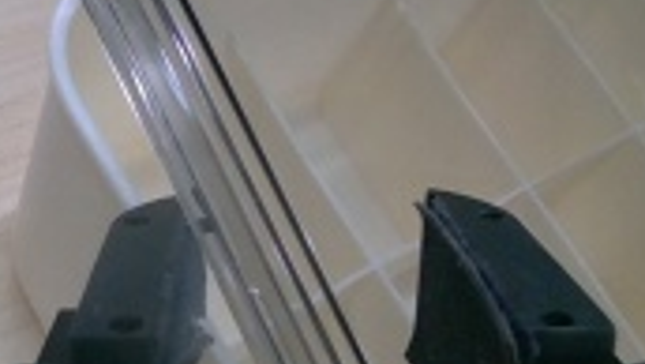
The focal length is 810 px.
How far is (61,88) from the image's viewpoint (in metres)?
0.11

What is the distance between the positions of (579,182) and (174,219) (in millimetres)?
184

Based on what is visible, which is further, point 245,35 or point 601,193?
point 601,193

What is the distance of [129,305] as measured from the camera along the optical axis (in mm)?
77

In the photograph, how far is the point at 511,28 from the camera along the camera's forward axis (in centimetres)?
26.7

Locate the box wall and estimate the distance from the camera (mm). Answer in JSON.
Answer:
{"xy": [58, 189], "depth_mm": 143}

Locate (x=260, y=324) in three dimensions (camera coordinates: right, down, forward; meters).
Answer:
(-0.007, 0.016, 0.089)

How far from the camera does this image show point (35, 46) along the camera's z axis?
0.721ft

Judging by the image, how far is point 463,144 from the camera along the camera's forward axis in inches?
8.82

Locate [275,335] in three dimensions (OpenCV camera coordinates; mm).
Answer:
(-5, 17, 89)

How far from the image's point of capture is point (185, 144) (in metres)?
0.09

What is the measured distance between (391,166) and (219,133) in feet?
0.49

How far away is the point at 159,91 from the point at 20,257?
102 millimetres

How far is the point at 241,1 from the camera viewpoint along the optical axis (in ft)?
0.59

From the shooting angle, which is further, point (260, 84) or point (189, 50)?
point (260, 84)

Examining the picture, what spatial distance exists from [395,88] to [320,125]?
0.087ft

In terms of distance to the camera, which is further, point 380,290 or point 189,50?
point 380,290

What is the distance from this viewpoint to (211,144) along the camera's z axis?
0.300 feet
